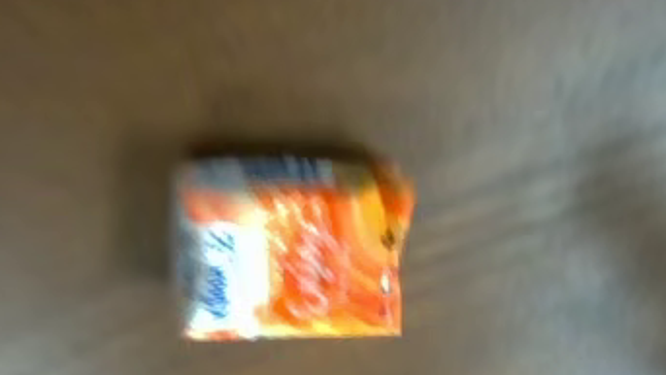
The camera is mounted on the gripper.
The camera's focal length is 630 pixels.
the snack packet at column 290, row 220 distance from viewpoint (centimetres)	19
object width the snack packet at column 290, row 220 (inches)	3
